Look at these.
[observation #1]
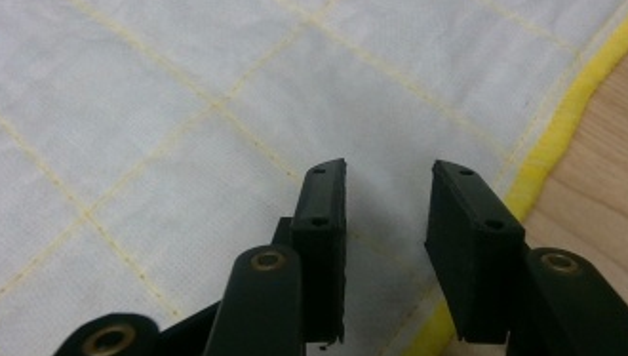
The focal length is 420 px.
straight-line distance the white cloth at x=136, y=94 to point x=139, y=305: 67 mm.
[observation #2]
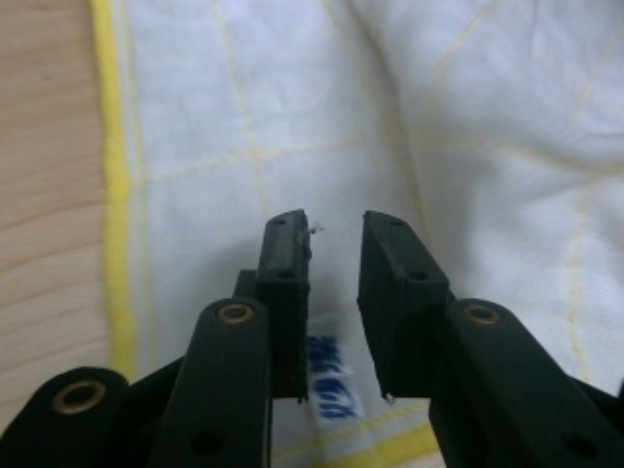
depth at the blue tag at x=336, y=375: 113 mm.
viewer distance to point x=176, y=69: 156 mm.
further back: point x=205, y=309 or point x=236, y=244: Point x=236, y=244.
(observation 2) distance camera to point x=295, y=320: 76 mm.
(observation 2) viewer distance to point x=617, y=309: 128 mm.
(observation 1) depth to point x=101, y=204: 122 mm.
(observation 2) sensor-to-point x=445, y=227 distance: 134 mm.
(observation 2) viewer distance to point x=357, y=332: 119 mm.
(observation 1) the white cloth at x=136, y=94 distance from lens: 137 mm.
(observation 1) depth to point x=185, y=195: 121 mm.
